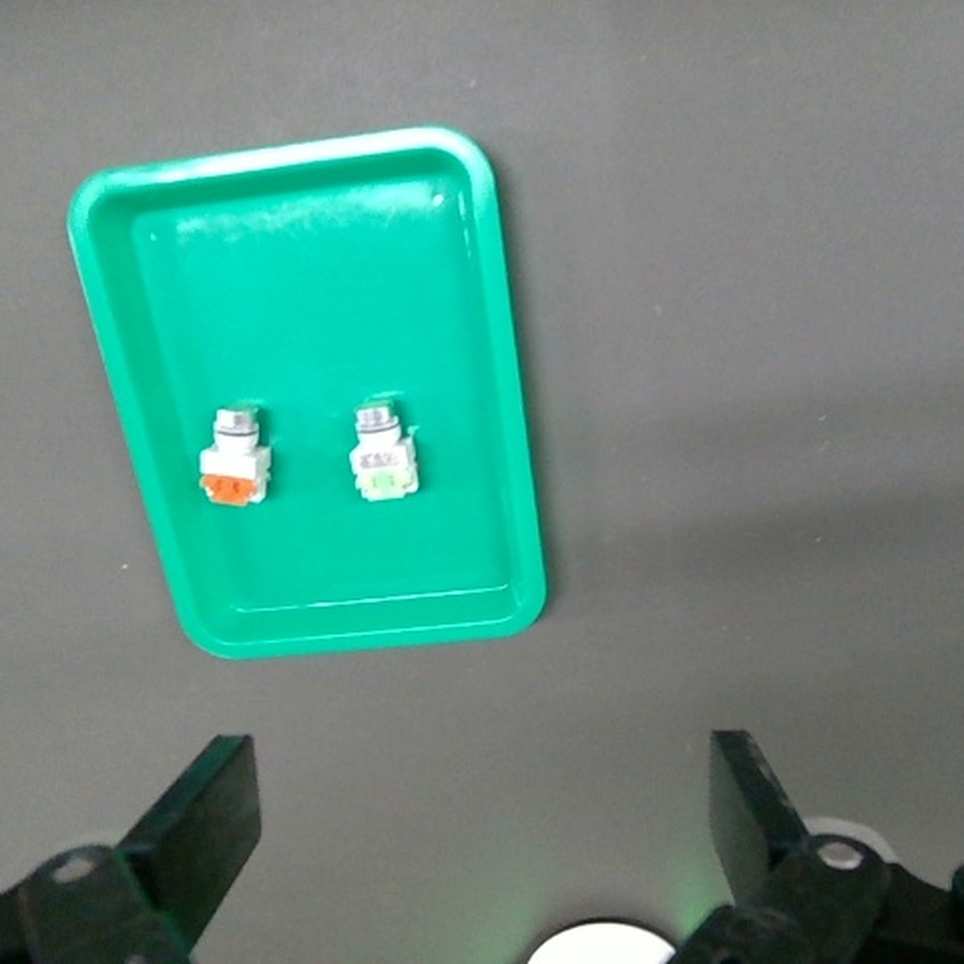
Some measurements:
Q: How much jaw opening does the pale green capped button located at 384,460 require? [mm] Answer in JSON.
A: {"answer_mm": 43}
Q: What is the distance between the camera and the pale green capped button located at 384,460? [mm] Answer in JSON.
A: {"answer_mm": 509}
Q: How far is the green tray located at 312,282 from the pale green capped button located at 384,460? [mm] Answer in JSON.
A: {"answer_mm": 125}
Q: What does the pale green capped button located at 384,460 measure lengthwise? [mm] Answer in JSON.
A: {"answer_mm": 63}
